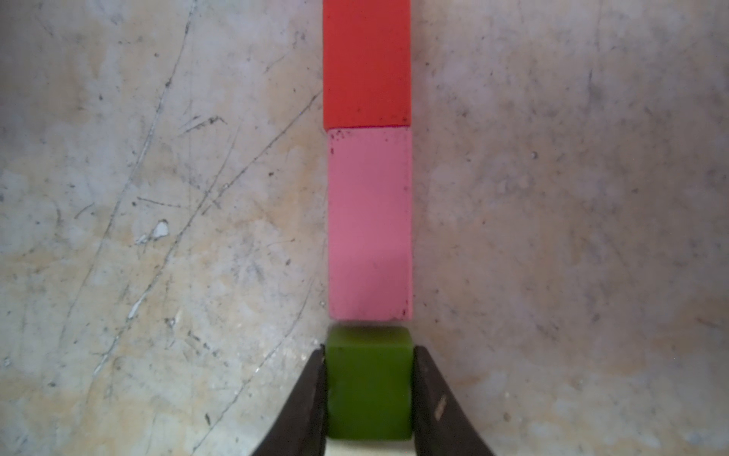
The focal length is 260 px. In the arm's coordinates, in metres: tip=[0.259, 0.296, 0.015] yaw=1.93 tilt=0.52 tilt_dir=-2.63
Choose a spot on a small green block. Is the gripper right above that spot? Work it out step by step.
Small green block: at (369, 389)
Going straight down, the gripper lands at: (367, 371)
Offset right in the image ≈ 0.001 m
Offset up in the image ≈ -0.001 m
Image right, in the arm's axes = (cos(yaw), sin(yaw)) = (cos(1.93), sin(1.93)) = (-0.352, 0.936)
Image up, in the arm's axes = (-sin(yaw), cos(yaw)) = (-0.936, -0.352)
Move = offset right × image right + offset up × image up = 0.001 × (-0.352, 0.936) + (-0.001) × (-0.936, -0.352) = (0.001, 0.001) m
Target = tip + move = (0.259, 0.296) + (0.001, 0.001) = (0.260, 0.297) m
Distance to move = √(0.001² + 0.001²) = 0.001 m
Lined up (within 0.02 m)? 0.001 < 0.02, so yes
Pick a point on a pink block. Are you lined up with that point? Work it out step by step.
Pink block: at (371, 223)
Going straight down, the gripper lands at: (367, 371)
Offset right in the image ≈ 0.002 m
Offset up in the image ≈ 0.051 m
Image right, in the arm's axes = (cos(yaw), sin(yaw)) = (cos(1.93), sin(1.93)) = (-0.352, 0.936)
Image up, in the arm's axes = (-sin(yaw), cos(yaw)) = (-0.936, -0.352)
Move = offset right × image right + offset up × image up = 0.002 × (-0.352, 0.936) + 0.051 × (-0.936, -0.352) = (-0.048, -0.016) m
Target = tip + move = (0.259, 0.296) + (-0.048, -0.016) = (0.211, 0.280) m
Distance to move = √((-0.048)² + (-0.016)²) = 0.051 m
Lined up (within 0.02 m)? 0.051 ≥ 0.02, so no
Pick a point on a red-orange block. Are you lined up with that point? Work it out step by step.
Red-orange block: at (367, 63)
Going straight down, the gripper lands at: (367, 371)
Offset right in the image ≈ 0.000 m
Offset up in the image ≈ 0.100 m
Image right, in the arm's axes = (cos(yaw), sin(yaw)) = (cos(1.93), sin(1.93)) = (-0.352, 0.936)
Image up, in the arm's axes = (-sin(yaw), cos(yaw)) = (-0.936, -0.352)
Move = offset right × image right + offset up × image up = 0.000 × (-0.352, 0.936) + 0.100 × (-0.936, -0.352) = (-0.094, -0.035) m
Target = tip + move = (0.259, 0.296) + (-0.094, -0.035) = (0.165, 0.261) m
Distance to move = √((-0.094)² + (-0.035)²) = 0.100 m
Lined up (within 0.02 m)? 0.100 ≥ 0.02, so no
